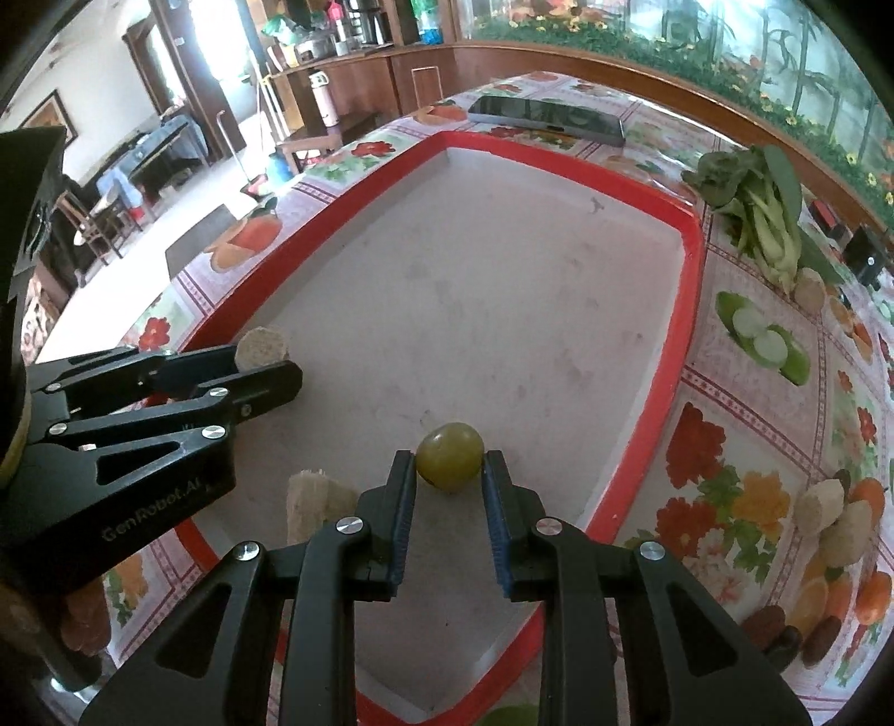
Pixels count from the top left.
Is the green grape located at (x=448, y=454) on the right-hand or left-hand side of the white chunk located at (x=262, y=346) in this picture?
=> Right.
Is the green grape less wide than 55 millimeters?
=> Yes.
